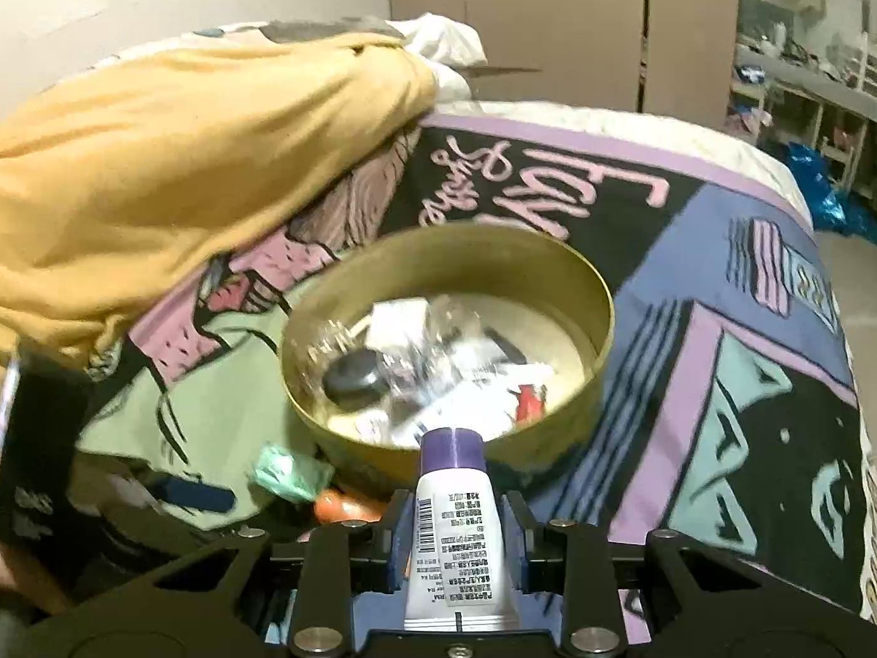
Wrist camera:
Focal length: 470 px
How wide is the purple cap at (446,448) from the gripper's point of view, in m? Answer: Best guess: 0.019 meters.
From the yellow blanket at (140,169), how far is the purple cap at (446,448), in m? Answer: Approximately 0.568 meters.
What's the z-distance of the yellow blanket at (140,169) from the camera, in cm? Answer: 43.7 centimeters or so.
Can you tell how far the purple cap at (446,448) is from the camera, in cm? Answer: About 14.0 centimeters.
